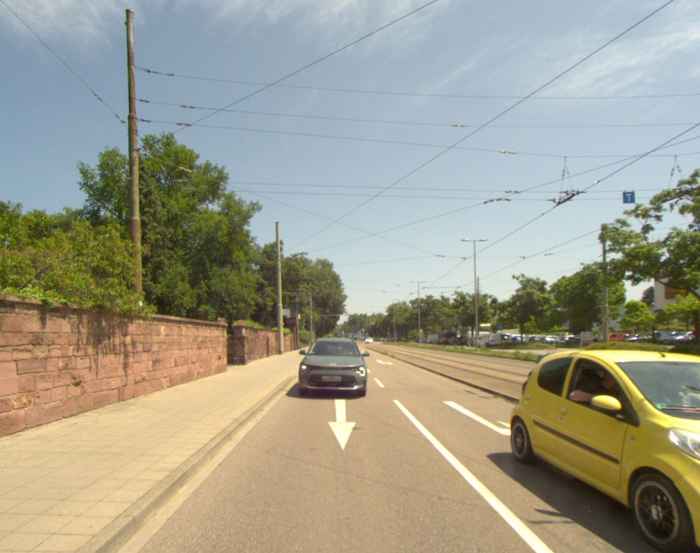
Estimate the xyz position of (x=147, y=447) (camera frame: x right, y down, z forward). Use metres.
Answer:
(-2.86, 2.39, 5.72)

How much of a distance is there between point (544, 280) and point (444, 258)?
35.3 meters

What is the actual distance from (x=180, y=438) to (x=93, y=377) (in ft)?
9.23

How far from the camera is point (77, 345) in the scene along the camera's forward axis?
741 centimetres

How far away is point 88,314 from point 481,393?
10835 mm

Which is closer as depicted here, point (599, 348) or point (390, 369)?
point (390, 369)

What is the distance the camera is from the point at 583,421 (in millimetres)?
4120

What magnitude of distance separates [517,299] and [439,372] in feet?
117

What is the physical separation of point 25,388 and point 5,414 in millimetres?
506

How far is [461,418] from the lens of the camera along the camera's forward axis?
29.7ft

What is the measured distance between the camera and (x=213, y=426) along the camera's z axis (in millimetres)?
7181

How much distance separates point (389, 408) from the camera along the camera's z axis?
33.4 feet

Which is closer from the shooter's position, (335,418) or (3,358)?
(3,358)

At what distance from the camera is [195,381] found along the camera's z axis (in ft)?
44.0

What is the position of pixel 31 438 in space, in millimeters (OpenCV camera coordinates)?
(-4800, 2421, 6079)

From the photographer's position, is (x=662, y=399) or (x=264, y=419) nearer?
(x=662, y=399)

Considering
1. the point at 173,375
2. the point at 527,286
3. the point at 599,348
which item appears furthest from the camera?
the point at 527,286

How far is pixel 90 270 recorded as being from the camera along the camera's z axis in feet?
25.9

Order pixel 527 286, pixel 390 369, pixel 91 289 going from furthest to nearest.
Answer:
pixel 527 286 > pixel 390 369 > pixel 91 289

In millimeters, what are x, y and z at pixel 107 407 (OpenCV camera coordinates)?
(-4854, 2606, 8216)

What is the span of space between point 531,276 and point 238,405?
52.3 meters

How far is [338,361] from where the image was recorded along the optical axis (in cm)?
1149

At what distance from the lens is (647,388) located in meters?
4.61
